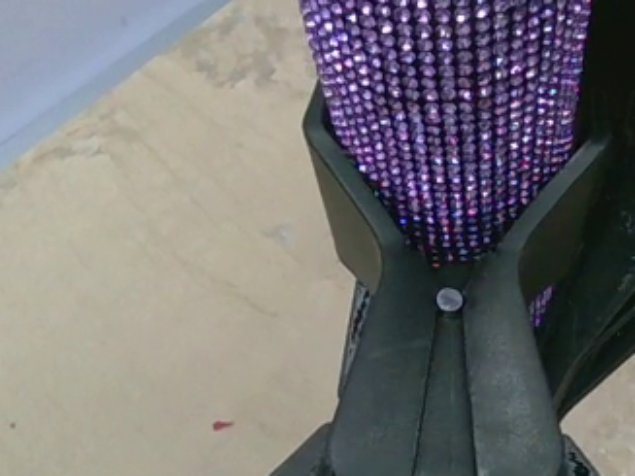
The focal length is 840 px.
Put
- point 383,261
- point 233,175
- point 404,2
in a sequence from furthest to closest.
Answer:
point 233,175 → point 383,261 → point 404,2

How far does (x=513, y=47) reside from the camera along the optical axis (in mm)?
107

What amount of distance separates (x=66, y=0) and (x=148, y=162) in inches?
5.00

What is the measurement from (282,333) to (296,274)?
0.141ft

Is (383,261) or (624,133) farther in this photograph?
(624,133)

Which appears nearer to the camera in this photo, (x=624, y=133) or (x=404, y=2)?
(x=404, y=2)

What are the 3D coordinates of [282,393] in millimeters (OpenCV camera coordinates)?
(-18, 85, 462)

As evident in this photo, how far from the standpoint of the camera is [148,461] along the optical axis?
0.45 m

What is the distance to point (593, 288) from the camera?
169 millimetres

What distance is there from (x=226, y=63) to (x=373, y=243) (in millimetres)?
538

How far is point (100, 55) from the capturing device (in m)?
0.65

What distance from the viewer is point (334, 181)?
0.451 feet

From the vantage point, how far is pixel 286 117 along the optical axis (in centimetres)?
60.8

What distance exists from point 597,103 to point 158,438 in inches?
13.78

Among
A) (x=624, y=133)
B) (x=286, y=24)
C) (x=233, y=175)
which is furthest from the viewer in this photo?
(x=286, y=24)

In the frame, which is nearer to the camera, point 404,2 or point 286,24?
point 404,2

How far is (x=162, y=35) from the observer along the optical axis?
2.214ft

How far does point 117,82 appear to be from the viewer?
64.3cm

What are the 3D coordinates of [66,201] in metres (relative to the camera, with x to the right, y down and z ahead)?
(-0.152, -0.021, 0.569)

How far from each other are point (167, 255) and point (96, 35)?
203 millimetres

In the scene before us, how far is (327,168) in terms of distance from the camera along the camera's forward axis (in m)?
0.14

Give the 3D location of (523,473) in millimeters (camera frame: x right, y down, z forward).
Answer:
(27, 31, 106)

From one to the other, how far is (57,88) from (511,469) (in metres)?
0.58
